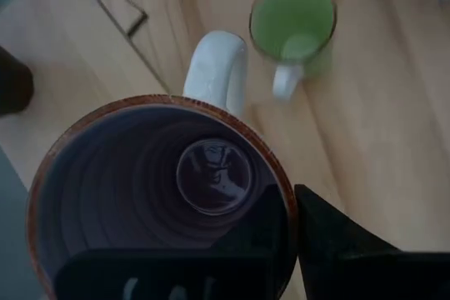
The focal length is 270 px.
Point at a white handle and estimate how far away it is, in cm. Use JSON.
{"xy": [289, 73], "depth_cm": 27.8}
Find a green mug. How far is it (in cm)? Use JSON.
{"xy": [292, 24], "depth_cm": 31.0}
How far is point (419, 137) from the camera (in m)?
0.326
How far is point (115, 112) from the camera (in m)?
0.086
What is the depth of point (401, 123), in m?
0.331
